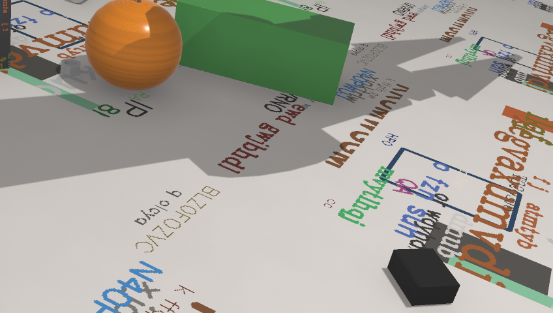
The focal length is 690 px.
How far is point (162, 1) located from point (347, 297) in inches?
15.84

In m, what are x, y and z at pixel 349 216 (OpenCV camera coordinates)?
(0.042, 0.034, 0.392)

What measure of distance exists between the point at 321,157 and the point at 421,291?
0.453 feet

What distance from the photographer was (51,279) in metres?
0.299

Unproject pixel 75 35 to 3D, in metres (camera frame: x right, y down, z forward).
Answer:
(-0.155, -0.093, 0.533)

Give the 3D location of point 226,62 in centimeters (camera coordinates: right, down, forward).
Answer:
(-3.7, -7.1, 51.7)

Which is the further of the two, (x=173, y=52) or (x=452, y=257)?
(x=173, y=52)

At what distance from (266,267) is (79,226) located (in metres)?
0.092

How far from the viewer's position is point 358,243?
1.214 feet

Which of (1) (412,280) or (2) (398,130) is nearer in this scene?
(1) (412,280)

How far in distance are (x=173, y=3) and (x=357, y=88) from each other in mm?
203

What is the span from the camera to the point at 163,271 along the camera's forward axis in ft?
1.045

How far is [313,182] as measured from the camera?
0.415m

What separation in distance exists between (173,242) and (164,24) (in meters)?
0.168

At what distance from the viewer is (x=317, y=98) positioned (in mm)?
518

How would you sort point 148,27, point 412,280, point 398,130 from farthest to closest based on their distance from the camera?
point 398,130 > point 148,27 > point 412,280

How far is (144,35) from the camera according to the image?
0.436 meters

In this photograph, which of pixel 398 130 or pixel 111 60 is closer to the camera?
pixel 111 60

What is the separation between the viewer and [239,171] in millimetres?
409

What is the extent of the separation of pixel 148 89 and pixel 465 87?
294 millimetres

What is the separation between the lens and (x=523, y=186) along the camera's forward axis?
46.8cm

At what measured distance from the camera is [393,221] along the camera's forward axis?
0.396 meters

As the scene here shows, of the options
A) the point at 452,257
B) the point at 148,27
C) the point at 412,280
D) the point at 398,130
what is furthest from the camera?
the point at 398,130
